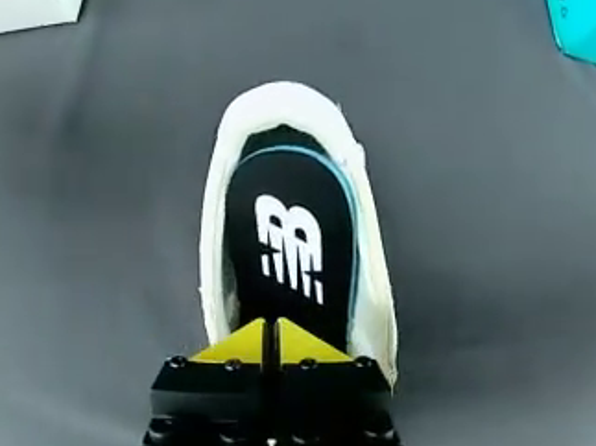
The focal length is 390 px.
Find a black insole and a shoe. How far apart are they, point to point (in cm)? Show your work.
Black insole: pixel (288, 209), depth ~ 16.4 cm
Shoe: pixel (292, 249), depth ~ 17.2 cm
Gap across the image ~ 1.9 cm
Depth gap = 17.2 - 16.4 = 0.8 cm
Distance = sqrt(gap across the image**2 + depth gap**2) = sqrt(1.9**2 + 0.8**2) = 2.1 cm
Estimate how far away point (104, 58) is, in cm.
25.9
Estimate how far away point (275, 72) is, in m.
0.252
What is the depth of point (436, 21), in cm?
25.2
